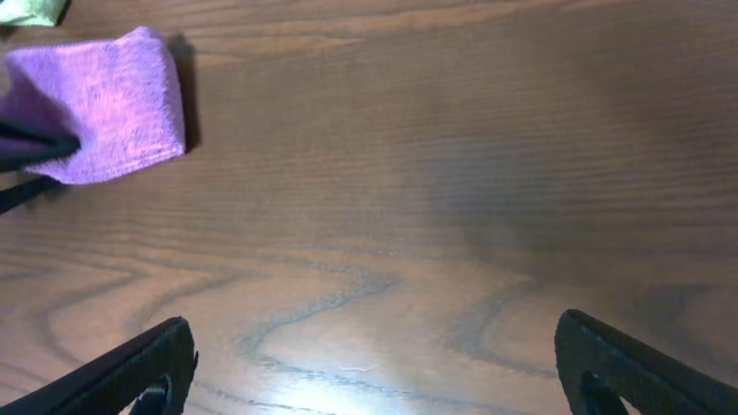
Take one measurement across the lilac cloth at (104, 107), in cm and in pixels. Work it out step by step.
Real span ≈ 12.6 cm
Opposite edges: (24, 122), (180, 93)
Span in pixels = sqrt((180 - 24)^2 + (122 - 93)^2) = 159 px
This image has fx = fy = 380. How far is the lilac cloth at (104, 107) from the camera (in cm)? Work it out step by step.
Depth = focal length * real span / span in pixels = 380 * 12.6 / 159 = 30.1 cm
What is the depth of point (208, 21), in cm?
33.5
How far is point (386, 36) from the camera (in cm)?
27.8
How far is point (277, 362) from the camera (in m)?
0.236
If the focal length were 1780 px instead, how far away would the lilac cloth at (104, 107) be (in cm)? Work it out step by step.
Depth = focal length * real span / span in pixels = 1780 * 12.6 / 159 = 141.1 cm
